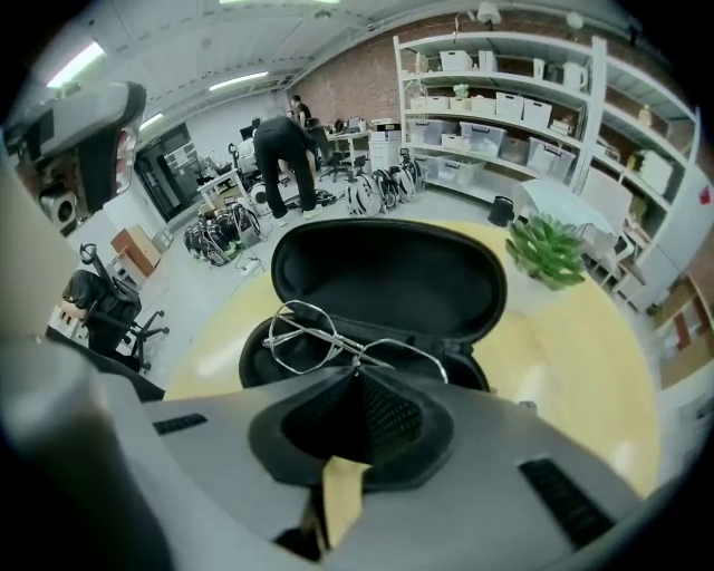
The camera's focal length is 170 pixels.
front-most of the point at (264, 205), the point at (468, 143) - the point at (468, 143)
distance from camera to the point at (219, 273) - 1.46 metres
deeper of the point at (300, 218) and the point at (322, 152) - the point at (322, 152)
more remote of the point at (243, 160) and the point at (280, 182) - the point at (280, 182)
